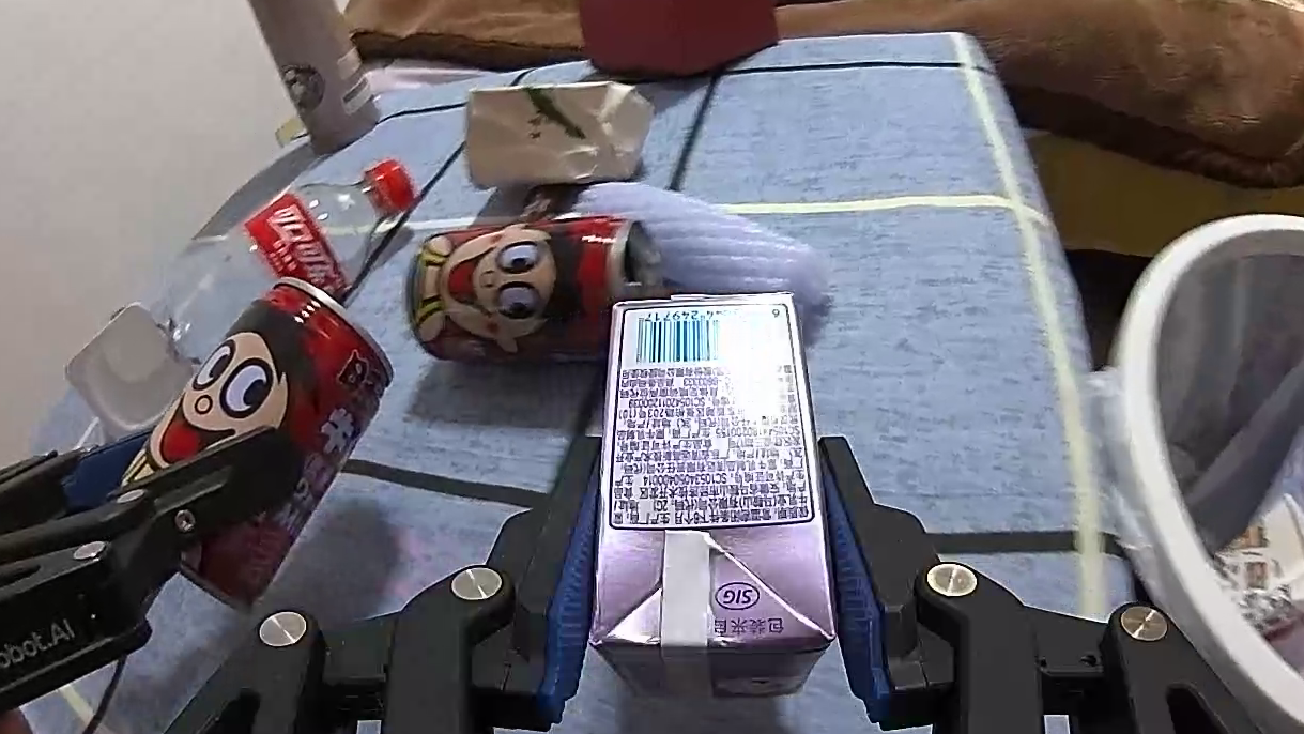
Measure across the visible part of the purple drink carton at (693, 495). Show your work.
Real size ≈ 3.5 cm
Edges: (600, 498), (821, 493)
Size in the image = sqrt((821 - 600)^2 + (498 - 493)^2) = 221 px
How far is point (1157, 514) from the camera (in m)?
0.144
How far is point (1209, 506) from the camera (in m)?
0.269
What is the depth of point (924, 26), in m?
0.550
